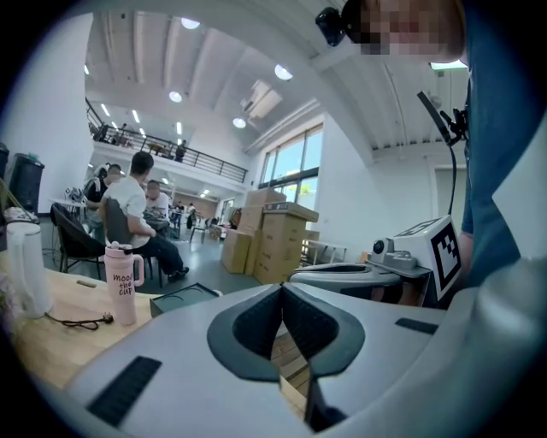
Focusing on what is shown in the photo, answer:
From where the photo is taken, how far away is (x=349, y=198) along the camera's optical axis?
92.54 inches

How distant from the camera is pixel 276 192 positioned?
7.543 ft

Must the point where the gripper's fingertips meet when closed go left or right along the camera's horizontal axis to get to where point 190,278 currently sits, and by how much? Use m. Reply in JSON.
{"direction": "left", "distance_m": 1.150}

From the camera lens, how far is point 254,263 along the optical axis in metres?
2.05

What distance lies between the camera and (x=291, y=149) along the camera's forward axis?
460.1 centimetres

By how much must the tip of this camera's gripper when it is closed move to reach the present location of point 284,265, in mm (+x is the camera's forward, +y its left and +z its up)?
(1637, -92, -598)

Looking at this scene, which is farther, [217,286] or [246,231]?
[246,231]

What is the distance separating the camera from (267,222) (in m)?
2.04

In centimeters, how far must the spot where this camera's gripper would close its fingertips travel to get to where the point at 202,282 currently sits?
180.6

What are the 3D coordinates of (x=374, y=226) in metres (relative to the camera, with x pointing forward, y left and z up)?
(1.913, -1.677, -0.122)

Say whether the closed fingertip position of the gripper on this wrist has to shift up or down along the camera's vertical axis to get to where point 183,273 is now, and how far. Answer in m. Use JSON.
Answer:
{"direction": "down", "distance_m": 0.646}

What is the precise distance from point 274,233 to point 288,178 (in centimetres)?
293.8

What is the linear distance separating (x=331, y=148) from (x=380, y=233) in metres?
2.33

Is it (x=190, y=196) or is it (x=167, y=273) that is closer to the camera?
(x=167, y=273)

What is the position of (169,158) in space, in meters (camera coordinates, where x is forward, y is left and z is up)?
(4.334, 4.637, 2.617)

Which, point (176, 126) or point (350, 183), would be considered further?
point (176, 126)

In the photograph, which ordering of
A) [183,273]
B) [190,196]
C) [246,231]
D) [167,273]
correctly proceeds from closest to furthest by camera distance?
[167,273] < [183,273] < [246,231] < [190,196]

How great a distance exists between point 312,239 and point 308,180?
2.01m

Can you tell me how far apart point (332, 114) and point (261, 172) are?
176.31 inches

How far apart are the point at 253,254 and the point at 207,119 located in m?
6.74

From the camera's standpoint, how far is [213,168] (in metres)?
5.37

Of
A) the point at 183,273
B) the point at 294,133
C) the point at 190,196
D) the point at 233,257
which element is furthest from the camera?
the point at 190,196

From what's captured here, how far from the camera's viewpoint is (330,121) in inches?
118.66

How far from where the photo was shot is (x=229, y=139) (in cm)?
560.0

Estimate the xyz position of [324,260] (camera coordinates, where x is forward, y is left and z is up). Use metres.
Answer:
(2.185, -0.848, -0.742)

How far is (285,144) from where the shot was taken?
4.90 metres

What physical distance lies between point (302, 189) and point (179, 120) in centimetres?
637.0
